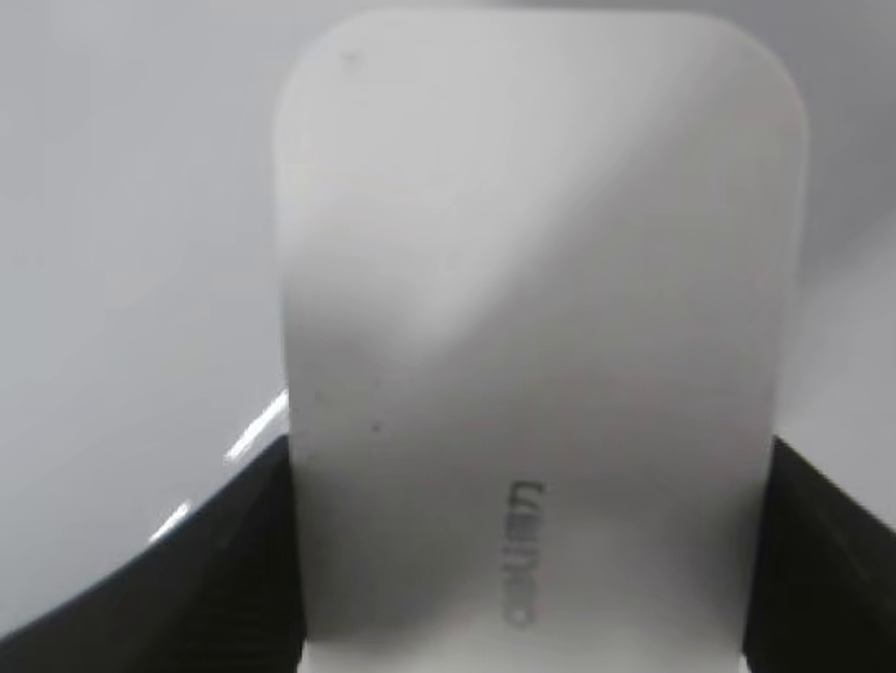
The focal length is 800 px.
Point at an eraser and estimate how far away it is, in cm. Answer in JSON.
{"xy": [535, 332], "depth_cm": 9.5}
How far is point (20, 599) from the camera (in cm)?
24.0
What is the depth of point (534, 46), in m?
0.090
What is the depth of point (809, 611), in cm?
9.1
